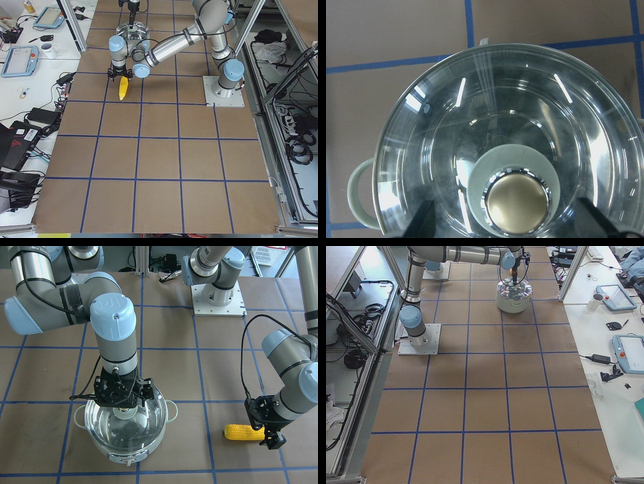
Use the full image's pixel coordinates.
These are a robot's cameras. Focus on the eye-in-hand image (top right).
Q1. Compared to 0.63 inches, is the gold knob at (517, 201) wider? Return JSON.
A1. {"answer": true}

